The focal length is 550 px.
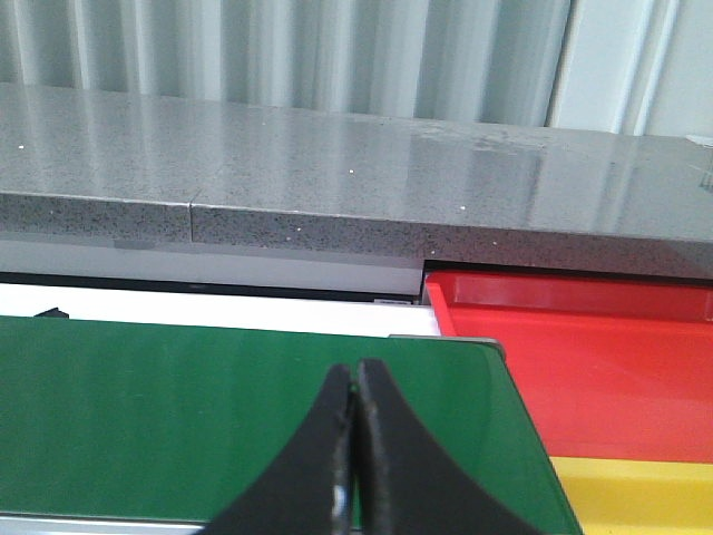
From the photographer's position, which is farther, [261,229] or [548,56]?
[548,56]

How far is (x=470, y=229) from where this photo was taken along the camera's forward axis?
1.676 ft

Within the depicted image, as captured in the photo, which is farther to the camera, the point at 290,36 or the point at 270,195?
the point at 290,36

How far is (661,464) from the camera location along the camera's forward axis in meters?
0.33

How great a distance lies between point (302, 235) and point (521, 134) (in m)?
0.60

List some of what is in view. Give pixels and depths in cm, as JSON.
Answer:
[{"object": "green belt", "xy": [223, 425], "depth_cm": 27.8}, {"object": "red tray", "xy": [578, 368], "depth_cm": 48.0}]

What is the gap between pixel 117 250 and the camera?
0.53 meters

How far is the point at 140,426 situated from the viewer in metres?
0.27

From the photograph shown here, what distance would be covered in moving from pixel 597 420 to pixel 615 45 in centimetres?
80.1

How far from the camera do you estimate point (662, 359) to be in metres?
0.51

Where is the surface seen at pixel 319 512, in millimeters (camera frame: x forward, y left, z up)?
(65, 4, -30)

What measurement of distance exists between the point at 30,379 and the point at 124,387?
0.165ft

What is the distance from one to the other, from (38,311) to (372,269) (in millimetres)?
307

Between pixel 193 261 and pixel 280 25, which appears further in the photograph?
pixel 280 25

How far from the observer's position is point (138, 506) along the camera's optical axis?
230 mm

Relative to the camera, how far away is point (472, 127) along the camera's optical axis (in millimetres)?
983

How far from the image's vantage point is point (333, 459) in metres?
0.08

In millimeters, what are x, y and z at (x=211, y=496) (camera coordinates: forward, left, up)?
(238, 61, -104)
